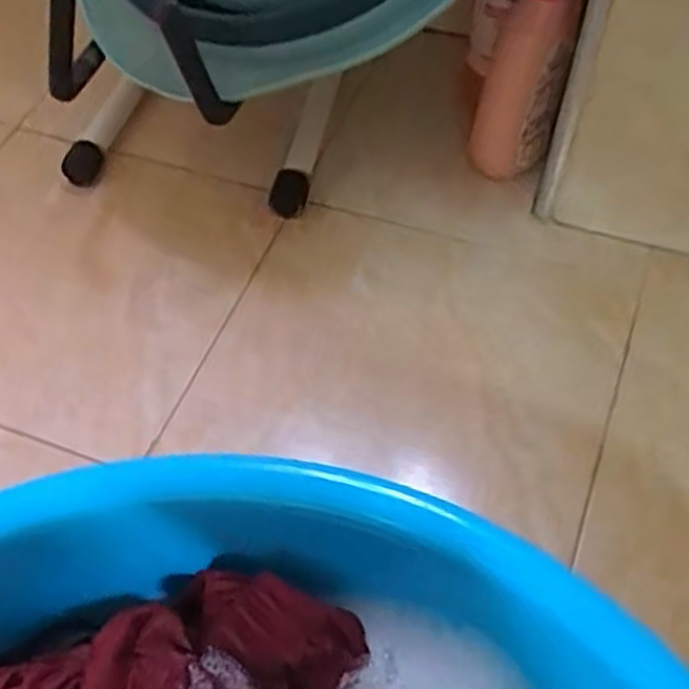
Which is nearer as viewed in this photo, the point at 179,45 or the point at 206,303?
the point at 179,45

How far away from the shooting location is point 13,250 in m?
0.722

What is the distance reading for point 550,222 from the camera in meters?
0.726

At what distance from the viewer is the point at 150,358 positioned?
0.648m

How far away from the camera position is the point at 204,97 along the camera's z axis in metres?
0.598

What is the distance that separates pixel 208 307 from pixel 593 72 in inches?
13.39

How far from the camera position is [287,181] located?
729mm

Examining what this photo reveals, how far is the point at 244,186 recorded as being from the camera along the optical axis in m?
0.754

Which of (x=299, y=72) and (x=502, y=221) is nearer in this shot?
(x=299, y=72)

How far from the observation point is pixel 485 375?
62.3 centimetres

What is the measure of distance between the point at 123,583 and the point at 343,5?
1.314 ft

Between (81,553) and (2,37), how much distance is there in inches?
28.07

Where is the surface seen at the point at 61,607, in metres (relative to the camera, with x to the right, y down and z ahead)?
(-0.147, 0.136, 0.411)

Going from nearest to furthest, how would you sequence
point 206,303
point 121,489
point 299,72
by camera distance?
point 121,489 < point 299,72 < point 206,303

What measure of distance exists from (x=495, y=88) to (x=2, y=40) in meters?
0.543

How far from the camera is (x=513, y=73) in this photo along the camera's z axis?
27.75 inches

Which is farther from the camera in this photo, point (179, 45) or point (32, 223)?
point (32, 223)

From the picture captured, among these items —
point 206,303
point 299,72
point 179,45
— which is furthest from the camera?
point 206,303

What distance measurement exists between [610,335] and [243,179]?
1.129ft

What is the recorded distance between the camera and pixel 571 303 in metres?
0.661

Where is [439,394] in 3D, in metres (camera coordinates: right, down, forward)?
(0.070, 0.038, 0.621)

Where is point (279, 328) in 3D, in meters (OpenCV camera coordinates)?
(-0.053, -0.012, 0.658)

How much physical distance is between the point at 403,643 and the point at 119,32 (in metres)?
0.488
